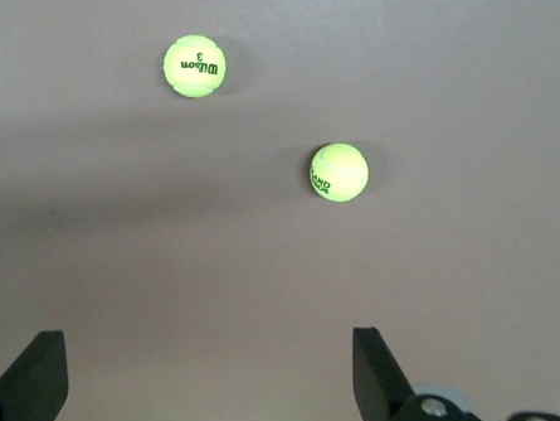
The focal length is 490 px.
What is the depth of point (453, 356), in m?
0.670
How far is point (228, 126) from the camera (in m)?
0.599
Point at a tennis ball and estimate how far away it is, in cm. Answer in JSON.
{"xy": [195, 59], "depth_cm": 51.7}
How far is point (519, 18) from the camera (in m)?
0.567
